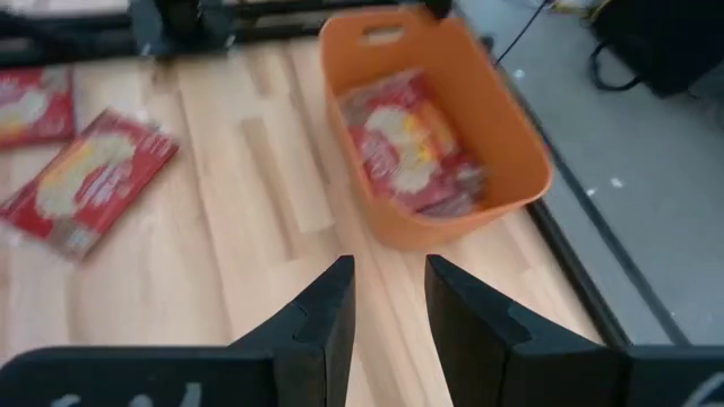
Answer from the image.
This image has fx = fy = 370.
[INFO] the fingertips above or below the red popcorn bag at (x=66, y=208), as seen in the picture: below
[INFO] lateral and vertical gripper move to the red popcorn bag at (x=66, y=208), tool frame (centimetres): left by 30.7, then down by 7.5
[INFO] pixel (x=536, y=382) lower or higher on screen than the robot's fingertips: lower
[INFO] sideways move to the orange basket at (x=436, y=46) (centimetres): right by 8.9
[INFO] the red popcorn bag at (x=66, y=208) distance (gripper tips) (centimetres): 39.9
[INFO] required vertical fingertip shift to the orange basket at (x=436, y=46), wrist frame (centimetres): up by 8.2
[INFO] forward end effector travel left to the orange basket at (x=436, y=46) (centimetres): 42.3
